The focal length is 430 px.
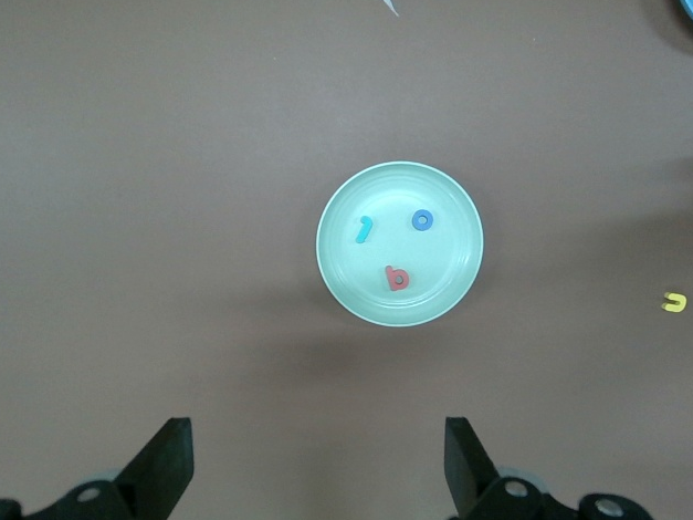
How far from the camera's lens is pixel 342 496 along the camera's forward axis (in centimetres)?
58.7

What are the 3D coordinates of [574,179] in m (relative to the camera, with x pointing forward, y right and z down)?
(0.518, 0.277, -0.097)

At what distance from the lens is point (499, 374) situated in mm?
557

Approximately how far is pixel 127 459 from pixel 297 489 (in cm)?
23.7

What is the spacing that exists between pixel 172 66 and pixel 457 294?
0.431 m

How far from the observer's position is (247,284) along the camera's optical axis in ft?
1.775

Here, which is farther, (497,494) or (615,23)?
(615,23)

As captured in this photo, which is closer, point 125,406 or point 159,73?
point 159,73

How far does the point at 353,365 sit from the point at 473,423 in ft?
0.594

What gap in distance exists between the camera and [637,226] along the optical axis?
0.526 m

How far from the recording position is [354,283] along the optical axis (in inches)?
20.79

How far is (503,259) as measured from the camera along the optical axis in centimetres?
53.4

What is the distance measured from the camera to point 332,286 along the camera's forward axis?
20.28 inches

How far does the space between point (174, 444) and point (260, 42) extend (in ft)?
1.569

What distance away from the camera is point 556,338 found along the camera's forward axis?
1.802 ft

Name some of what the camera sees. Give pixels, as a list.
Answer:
- blue plate (689, 4)

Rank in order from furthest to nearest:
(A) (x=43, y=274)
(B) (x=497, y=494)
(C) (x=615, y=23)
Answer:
(A) (x=43, y=274)
(C) (x=615, y=23)
(B) (x=497, y=494)

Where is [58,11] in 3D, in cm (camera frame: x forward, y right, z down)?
(49.2, -33.1, -28.5)
